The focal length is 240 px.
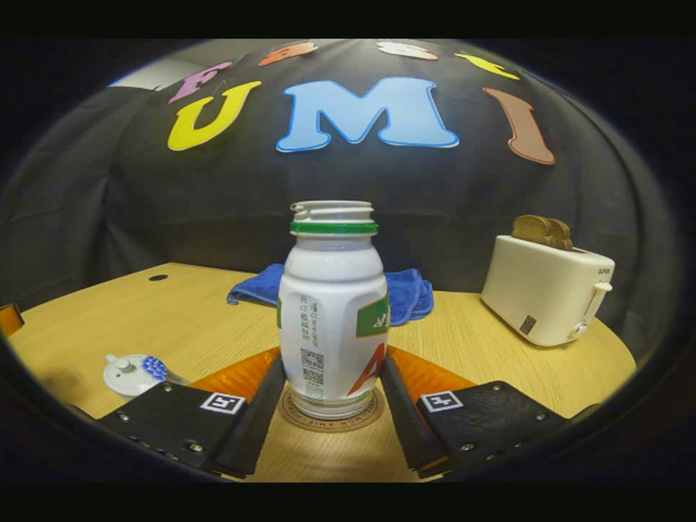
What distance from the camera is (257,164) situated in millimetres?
475

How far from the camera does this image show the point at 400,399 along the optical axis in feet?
0.28

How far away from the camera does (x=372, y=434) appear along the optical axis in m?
0.12

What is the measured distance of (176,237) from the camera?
56.5 cm

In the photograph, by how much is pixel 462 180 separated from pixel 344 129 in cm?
25.5

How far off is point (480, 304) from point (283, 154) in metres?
0.51

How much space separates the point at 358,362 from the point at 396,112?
1.645 ft

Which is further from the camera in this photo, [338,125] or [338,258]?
[338,125]

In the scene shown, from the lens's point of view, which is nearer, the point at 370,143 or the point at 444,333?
the point at 444,333

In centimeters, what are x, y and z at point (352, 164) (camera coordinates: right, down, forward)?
(1.4, -21.8, 43.9)

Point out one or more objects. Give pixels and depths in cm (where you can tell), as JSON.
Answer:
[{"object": "teapot", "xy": [132, 370]}, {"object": "white water bottle", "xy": [333, 319]}, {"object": "round coaster", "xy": [365, 418], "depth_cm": 13.0}, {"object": "white toaster", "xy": [543, 290]}]

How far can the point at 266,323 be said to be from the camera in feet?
0.97

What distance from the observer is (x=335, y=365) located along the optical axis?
4.09 inches

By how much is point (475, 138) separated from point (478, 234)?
0.22 m

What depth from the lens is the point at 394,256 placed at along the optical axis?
472mm

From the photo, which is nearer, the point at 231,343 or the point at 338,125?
the point at 231,343

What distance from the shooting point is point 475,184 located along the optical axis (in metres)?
0.40

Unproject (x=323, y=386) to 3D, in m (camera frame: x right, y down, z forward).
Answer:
(-0.011, 0.074, 0.108)
